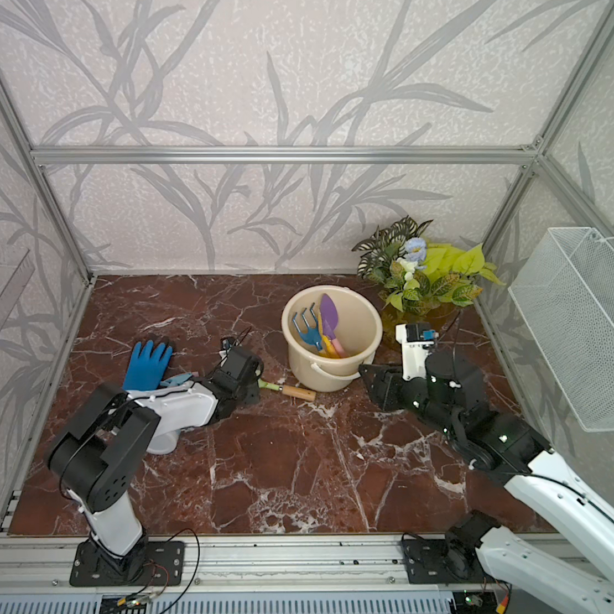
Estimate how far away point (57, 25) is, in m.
0.78
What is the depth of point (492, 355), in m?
1.05
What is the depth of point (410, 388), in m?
0.64
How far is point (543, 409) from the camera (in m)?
0.98
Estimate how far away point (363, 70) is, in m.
0.85
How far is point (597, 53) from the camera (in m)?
0.79
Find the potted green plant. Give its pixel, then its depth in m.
(420, 277), 0.922 m
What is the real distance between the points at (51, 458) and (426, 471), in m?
0.73
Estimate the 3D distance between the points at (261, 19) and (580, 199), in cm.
73.9
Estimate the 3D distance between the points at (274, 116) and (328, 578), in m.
0.95
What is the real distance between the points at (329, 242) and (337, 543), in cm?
76.6
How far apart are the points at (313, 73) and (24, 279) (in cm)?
71.4
